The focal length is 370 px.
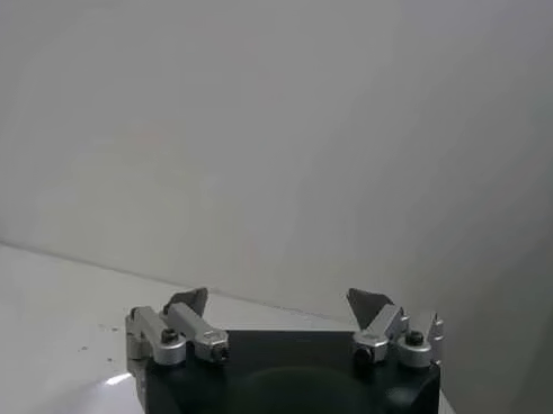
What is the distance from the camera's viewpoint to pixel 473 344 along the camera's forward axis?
54.6 cm

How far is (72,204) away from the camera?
0.531m

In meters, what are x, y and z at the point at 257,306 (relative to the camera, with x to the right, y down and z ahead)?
(-0.029, 0.145, 0.536)

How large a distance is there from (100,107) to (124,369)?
355mm

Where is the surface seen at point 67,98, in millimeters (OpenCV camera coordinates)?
(-298, -155, 510)

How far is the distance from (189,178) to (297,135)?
0.533 feet

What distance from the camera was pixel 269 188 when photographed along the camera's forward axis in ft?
1.692

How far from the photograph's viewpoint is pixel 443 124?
493mm

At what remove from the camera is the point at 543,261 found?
51.9 centimetres

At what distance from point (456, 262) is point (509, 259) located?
71mm

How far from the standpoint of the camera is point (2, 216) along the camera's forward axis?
1.765ft

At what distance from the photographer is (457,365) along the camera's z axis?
552mm

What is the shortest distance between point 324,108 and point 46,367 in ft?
1.391

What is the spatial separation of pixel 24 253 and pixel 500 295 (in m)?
0.692

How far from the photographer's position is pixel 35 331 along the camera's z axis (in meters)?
0.364

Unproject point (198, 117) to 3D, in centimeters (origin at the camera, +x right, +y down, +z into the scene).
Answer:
(-10.8, -12.3, 50.5)

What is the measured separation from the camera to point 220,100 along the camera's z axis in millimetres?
500

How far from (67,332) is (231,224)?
0.793 ft

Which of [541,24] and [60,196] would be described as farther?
[60,196]
